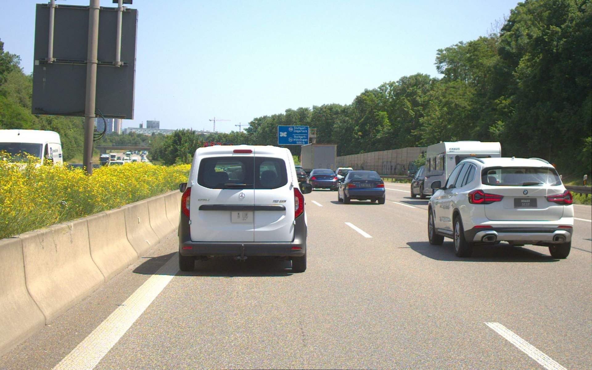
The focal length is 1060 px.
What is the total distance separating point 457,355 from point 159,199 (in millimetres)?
13305

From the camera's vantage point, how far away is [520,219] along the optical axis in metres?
16.5

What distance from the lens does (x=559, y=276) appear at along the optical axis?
14851 mm

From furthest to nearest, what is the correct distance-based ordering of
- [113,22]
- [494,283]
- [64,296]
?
[113,22] → [494,283] → [64,296]

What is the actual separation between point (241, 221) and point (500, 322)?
464cm

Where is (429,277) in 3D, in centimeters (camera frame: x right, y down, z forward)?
(186, 132, 1449)

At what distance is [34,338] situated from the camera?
894 cm

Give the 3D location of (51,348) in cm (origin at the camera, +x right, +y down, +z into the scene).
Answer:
(-199, 137, 868)

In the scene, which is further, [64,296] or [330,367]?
[64,296]

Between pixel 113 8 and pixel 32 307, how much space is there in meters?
10.5

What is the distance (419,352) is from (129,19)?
467 inches

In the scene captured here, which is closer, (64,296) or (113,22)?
(64,296)

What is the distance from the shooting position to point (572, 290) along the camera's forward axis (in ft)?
42.9

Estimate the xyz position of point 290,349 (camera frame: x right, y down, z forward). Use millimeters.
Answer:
(-26, 1397, 8820)

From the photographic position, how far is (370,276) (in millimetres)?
14506

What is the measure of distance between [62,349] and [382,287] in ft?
17.7

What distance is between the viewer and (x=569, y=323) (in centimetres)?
1029

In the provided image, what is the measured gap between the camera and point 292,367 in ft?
26.3

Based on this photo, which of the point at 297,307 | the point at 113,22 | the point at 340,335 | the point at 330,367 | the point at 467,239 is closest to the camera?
the point at 330,367

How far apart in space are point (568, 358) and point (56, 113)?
41.2 ft

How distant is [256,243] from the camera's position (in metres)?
14.0

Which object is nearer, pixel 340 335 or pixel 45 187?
pixel 340 335

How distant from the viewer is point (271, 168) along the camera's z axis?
46.3 ft
